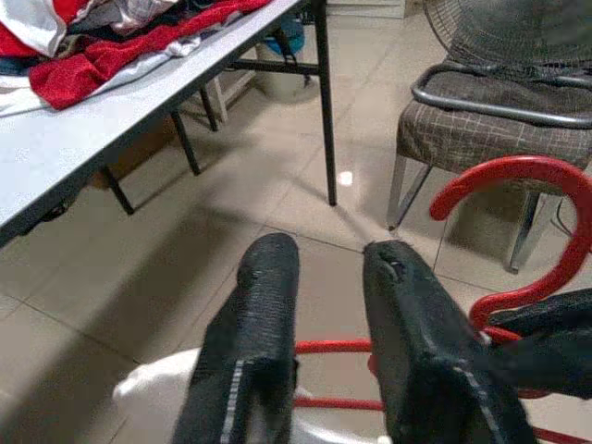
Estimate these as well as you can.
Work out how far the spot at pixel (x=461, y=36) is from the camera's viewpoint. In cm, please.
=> Roughly 100.3 centimetres
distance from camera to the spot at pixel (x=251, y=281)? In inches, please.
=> Roughly 2.9 inches
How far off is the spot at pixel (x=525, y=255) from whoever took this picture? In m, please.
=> Roughly 1.012 metres
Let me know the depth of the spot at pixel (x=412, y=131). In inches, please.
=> Roughly 36.8 inches
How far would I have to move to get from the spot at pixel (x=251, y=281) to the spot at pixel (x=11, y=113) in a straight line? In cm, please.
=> Roughly 52.4 centimetres
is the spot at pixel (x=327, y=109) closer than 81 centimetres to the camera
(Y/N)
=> N
